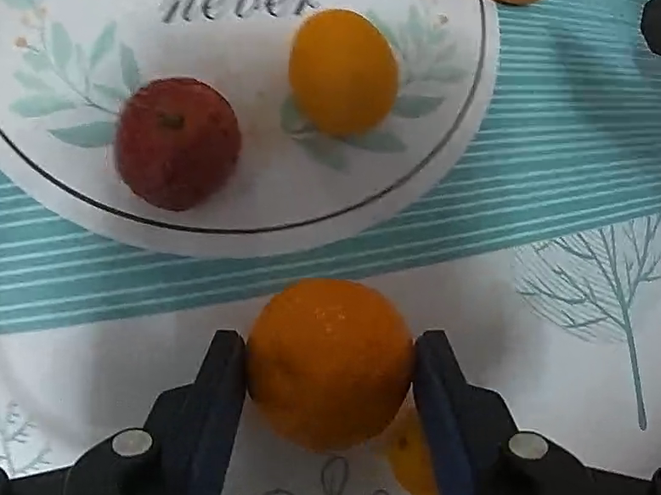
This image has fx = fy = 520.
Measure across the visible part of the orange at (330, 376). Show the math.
Real size ≈ 3.9 cm
Endpoints: (330, 278), (330, 450)
Size in the image = 450 - 278 = 172 px
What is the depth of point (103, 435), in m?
0.12
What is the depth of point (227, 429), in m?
0.09
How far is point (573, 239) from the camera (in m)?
0.17
